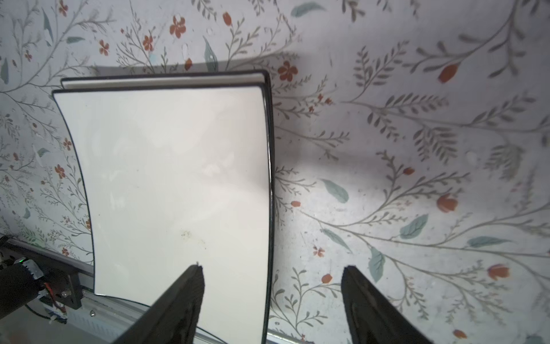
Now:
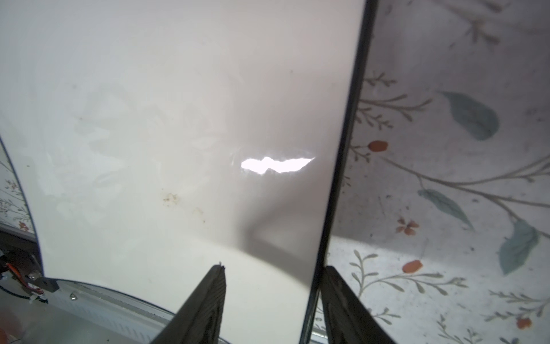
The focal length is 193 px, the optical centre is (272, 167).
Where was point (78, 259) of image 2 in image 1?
[112, 274]
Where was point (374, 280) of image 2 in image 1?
[307, 289]
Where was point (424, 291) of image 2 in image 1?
[337, 296]
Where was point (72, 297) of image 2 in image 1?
[92, 313]
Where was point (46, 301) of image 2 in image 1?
[65, 320]
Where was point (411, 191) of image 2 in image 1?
[316, 229]
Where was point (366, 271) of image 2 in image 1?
[301, 282]
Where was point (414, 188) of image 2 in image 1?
[317, 228]
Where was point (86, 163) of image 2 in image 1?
[132, 208]
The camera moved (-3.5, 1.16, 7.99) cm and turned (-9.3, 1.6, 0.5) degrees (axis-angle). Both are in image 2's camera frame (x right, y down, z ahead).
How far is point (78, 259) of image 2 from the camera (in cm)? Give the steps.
Same point in image 1: (112, 274)
Lens distortion: small, but non-square pixels can throw off triangulation
Depth by eye ≈ 16.3 cm
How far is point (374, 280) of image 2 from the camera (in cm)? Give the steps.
Same point in image 1: (307, 289)
Lens distortion: small, but non-square pixels can throw off triangulation
Depth by eye ≈ 12.0 cm
